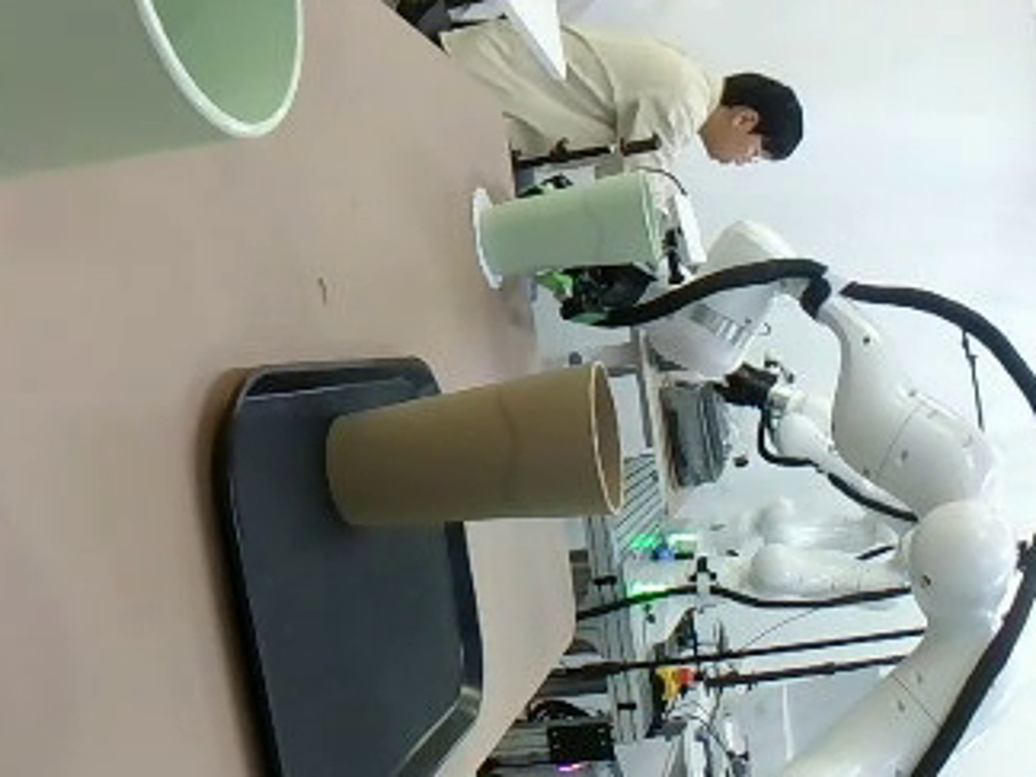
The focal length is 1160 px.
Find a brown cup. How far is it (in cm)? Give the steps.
Pixel: (525, 446)
Edge pixels: (466, 391), (480, 518)
Apparent size = sqrt((480 - 466)^2 + (518 - 391)^2) = 128 px
Actual size ≈ 6.9 cm
Distance = focal length * actual size / apparent size = 1160 * 6.9 / 128 = 62.5 cm
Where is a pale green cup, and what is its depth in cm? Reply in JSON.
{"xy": [91, 4], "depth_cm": 19.8}
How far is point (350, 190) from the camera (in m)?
0.751
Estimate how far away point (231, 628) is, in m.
0.523
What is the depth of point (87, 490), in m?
0.420
